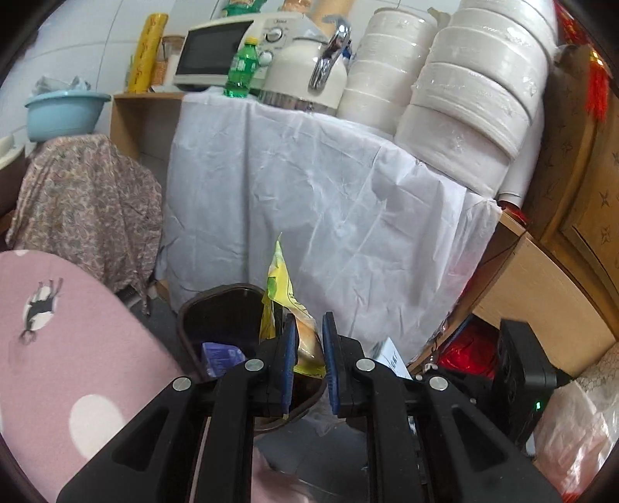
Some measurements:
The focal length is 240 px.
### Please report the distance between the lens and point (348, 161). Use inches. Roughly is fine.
14 in

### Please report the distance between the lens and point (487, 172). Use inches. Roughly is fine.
11 in

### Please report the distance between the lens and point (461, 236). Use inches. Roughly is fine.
13 in

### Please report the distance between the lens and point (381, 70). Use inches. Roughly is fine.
15 in

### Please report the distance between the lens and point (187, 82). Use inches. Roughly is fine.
21 in

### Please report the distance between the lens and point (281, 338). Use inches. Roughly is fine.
4 in

